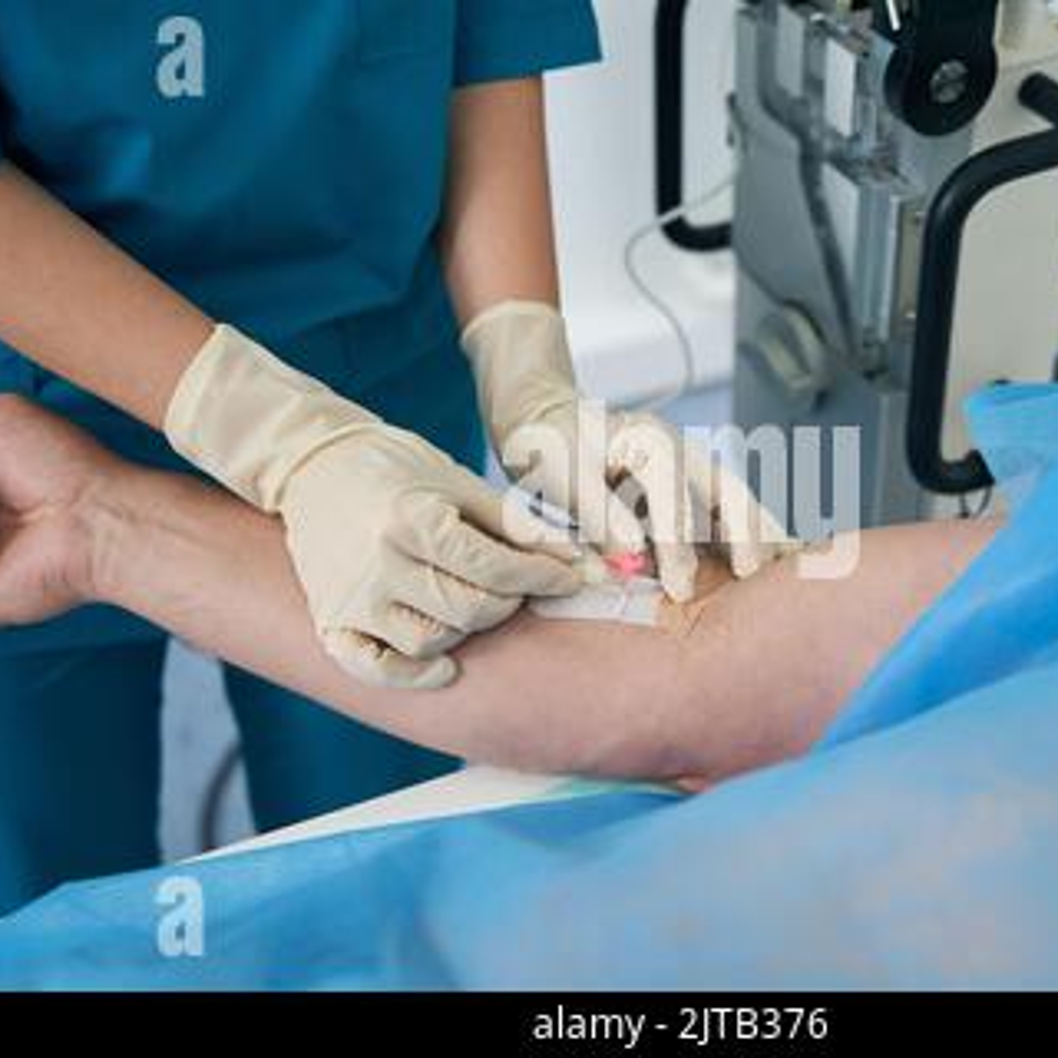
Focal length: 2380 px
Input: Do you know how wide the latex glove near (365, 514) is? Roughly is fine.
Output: Roughly 82 mm.
